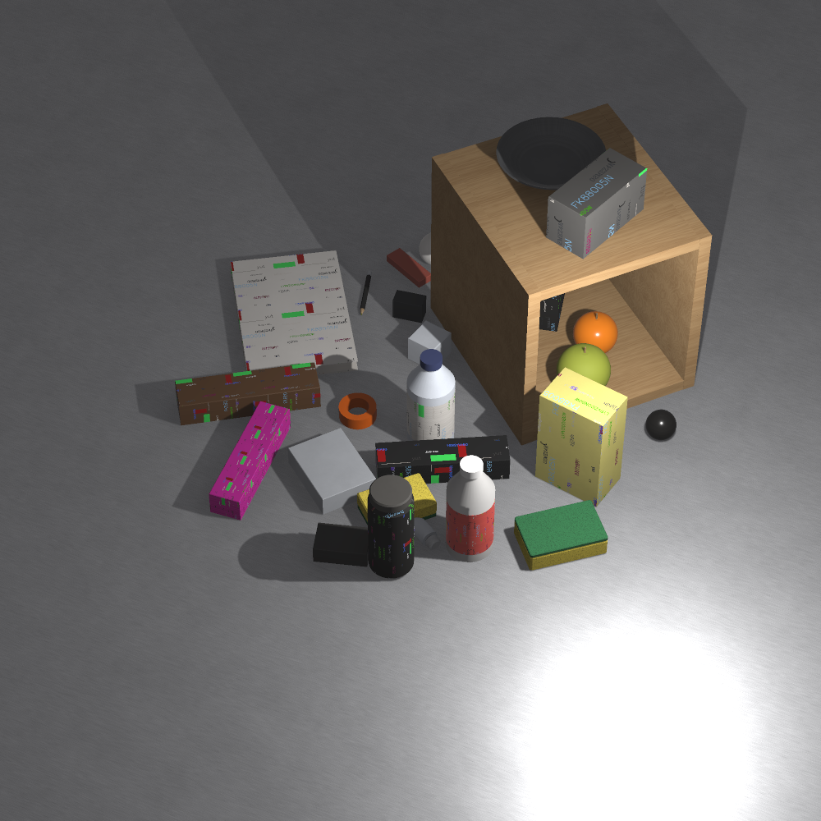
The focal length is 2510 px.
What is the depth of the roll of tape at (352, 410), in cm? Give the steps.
True span ≈ 5.1 cm
Endpoints: (339, 410), (376, 410)
Span in the image = 376 − 339 = 37 px
Distance from the camera = focal length × true span / span in the image = 2510 × 5.1 / 37 = 346.0 cm
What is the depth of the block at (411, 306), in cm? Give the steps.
True span ≈ 4.9 cm
Endpoints: (393, 303), (426, 309)
Span in the image = √((426 − 393)² + (309 − 303)²) = 34 px
Distance from the camera = focal length × true span / span in the image = 2510 × 4.9 / 34 = 361.7 cm
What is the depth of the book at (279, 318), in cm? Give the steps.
True span ≈ 15.7 cm
Endpoints: (239, 324), (346, 308)
Span in the image = √((346 − 239)² + (324 − 308)²) = 108 px
Distance from the camera = focal length × true span / span in the image = 2510 × 15.7 / 108 = 364.9 cm
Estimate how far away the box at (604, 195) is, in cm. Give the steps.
True span ≈ 15.6 cm
Endpoints: (550, 240), (641, 165)
Span in the image = √((641 − 550)² + (240 − 165)²) = 118 px
Distance from the camera = focal length × true span / span in the image = 2510 × 15.6 / 118 = 331.8 cm
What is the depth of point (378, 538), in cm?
325.0
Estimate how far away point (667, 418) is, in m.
3.451
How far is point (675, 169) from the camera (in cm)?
386.2
